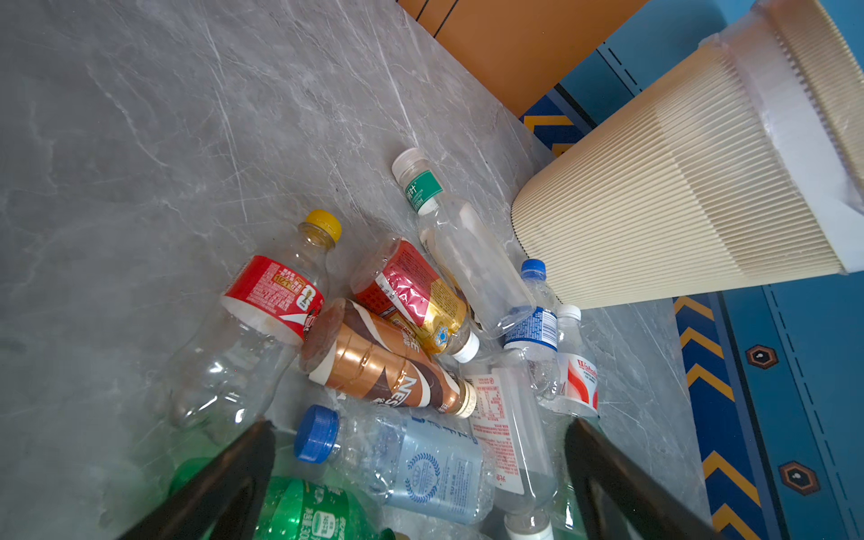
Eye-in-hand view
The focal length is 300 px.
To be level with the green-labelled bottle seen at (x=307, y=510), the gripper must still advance 3.7 centimetres.
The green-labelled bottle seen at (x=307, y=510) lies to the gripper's left.
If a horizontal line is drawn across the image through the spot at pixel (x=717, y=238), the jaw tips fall below it.
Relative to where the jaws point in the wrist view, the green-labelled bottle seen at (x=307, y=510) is 11.1 centimetres down.
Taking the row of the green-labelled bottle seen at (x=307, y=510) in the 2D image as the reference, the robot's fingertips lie above it.
